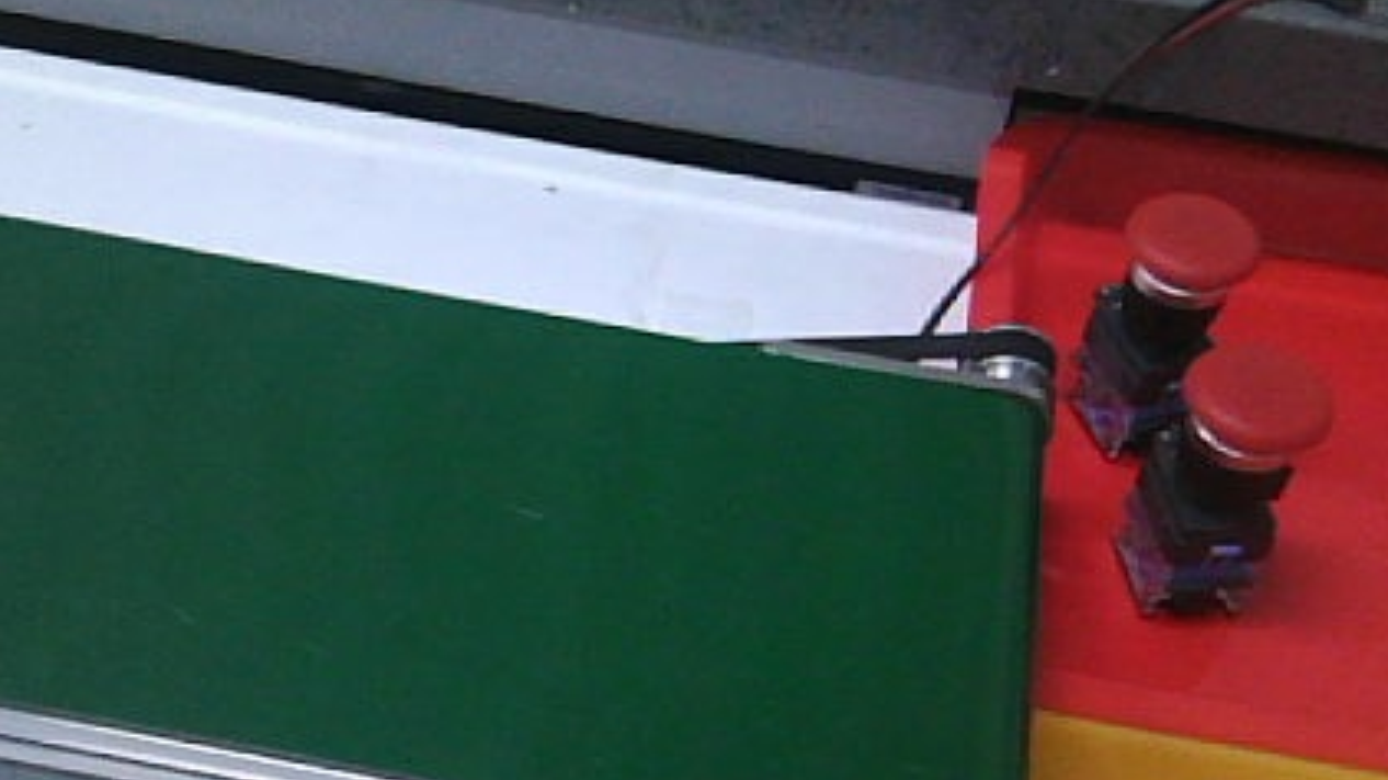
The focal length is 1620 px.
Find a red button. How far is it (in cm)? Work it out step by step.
Location: (1189, 238)
Opposite edges: (1129, 245), (1258, 245)
Size in the image = 1258 - 1129 = 129 px
Real size ≈ 3.5 cm
Distance from the camera = focal length * real size / size in the image = 1620 * 3.5 / 129 = 44.0 cm
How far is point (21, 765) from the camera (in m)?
0.36
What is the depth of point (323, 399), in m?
0.41
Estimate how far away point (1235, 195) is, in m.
0.56
